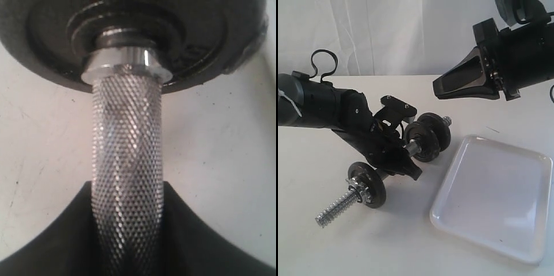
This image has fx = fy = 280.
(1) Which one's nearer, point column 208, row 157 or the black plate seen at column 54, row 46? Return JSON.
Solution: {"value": "black plate seen at column 54, row 46"}
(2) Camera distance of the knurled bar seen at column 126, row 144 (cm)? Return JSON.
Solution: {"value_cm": 8.3}
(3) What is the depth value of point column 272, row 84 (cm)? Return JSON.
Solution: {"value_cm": 15.9}
